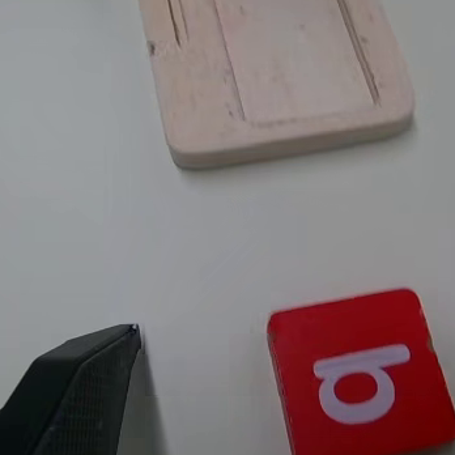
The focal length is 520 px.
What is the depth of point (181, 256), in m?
0.121
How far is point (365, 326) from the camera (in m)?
0.105
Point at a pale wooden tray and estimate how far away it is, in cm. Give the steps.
Position in the image: (272, 66)
Opposite edges: (154, 75), (394, 39)
Size in pixels = √((394 − 154)² + (75 − 39)²) = 243 px
True size ≈ 6.3 cm
Depth = focal length × true size / size in pixels = 520 × 6.3 / 243 = 13.5 cm
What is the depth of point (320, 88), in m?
0.131
